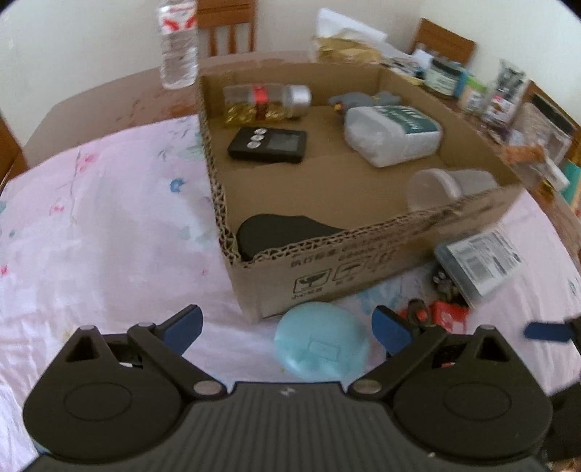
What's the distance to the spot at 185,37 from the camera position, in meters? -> about 0.299 meters
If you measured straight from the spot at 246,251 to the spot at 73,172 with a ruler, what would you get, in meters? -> about 0.252 meters
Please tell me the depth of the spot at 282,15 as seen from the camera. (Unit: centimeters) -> about 88.1 centimeters
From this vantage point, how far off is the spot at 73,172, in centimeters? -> about 23.6 centimeters
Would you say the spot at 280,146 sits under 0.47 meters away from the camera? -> yes
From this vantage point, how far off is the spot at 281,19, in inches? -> about 35.4 inches
